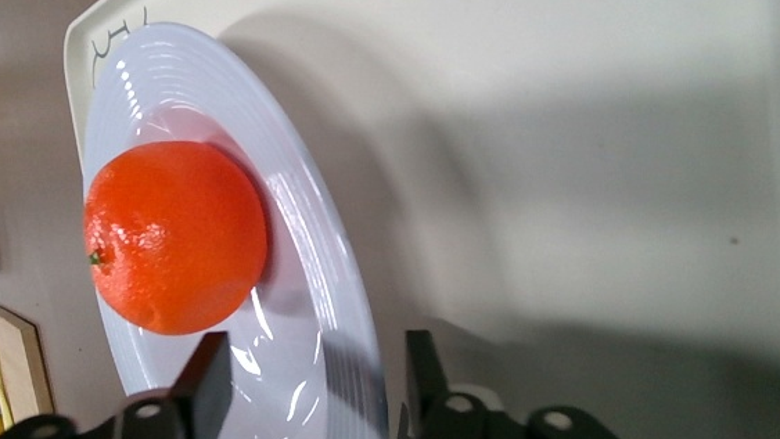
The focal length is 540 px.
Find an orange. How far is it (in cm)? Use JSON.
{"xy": [175, 216], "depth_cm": 18.5}
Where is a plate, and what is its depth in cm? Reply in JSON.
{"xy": [304, 427], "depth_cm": 21.5}
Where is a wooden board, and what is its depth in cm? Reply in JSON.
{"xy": [24, 373], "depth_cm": 67.3}
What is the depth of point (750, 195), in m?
0.10
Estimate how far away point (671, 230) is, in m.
0.11
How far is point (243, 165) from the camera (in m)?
0.20
